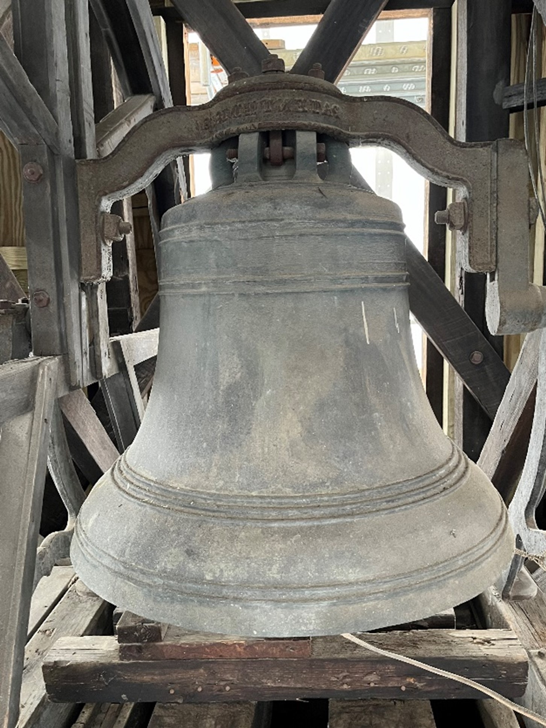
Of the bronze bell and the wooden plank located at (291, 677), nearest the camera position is the bronze bell.
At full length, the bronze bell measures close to 0.87 m.
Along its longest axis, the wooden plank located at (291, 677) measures 1.03 m.
